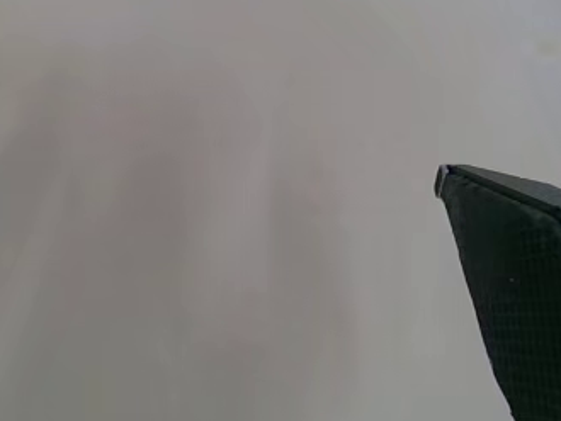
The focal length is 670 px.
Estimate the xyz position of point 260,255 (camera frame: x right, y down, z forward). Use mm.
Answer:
(-6, 12, 184)

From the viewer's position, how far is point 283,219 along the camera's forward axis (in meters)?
0.194

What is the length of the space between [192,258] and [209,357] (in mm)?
29

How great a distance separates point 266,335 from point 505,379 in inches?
3.32

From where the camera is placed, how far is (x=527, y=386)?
8.5 centimetres

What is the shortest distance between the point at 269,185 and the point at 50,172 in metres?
0.064

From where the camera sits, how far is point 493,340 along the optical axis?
9.4 cm

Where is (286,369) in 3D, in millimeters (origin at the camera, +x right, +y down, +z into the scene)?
(1, 37, 163)

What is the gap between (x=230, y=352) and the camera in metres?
0.162

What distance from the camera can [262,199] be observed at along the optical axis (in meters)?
0.197

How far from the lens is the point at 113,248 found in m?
0.174

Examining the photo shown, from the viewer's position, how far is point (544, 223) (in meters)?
0.082

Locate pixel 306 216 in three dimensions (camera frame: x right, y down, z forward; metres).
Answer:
(0.007, 0.001, 0.197)

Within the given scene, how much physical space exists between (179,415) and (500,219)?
0.286 ft

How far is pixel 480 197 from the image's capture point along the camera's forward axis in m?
0.098

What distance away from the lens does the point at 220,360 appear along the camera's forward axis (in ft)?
0.526
